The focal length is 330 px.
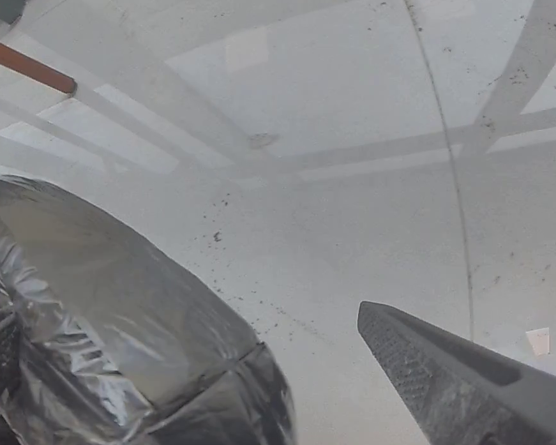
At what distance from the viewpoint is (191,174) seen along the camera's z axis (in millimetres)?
330

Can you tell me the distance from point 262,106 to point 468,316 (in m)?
0.258

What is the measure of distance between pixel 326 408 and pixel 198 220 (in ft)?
0.679

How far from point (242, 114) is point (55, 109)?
1.077ft

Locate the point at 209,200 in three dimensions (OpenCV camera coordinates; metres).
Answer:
(-0.067, -0.021, 0.322)

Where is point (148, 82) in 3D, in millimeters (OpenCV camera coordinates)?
(-157, -171, 358)

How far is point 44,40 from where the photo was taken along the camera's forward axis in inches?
17.95

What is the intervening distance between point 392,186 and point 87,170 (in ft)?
1.163

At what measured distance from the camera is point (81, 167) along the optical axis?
0.377 metres

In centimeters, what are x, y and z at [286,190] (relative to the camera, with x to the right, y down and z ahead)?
(0.8, -2.9, 30.1)

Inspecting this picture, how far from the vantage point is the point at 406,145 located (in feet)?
0.896

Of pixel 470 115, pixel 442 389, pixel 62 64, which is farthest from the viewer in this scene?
pixel 62 64

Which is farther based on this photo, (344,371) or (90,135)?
(90,135)

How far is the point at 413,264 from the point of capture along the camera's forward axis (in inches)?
10.41

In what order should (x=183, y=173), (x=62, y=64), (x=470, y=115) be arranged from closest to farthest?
(x=470, y=115) → (x=183, y=173) → (x=62, y=64)

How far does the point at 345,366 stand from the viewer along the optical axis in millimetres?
272

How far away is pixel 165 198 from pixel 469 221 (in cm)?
28.5

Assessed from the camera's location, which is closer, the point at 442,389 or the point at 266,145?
the point at 442,389

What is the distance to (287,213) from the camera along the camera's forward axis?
29.9cm

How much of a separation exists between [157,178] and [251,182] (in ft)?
0.367

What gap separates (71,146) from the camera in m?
0.389

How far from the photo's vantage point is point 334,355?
0.275 meters

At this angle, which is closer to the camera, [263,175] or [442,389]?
[442,389]
